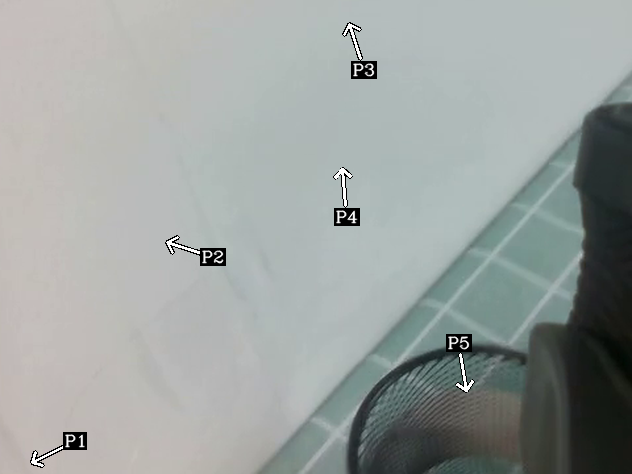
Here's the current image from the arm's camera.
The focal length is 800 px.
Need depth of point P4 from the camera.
370 mm

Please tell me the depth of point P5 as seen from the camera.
326 mm

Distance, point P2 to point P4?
101 mm

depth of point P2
305 mm

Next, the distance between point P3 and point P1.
211 mm

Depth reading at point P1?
303 mm

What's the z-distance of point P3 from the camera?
331 mm

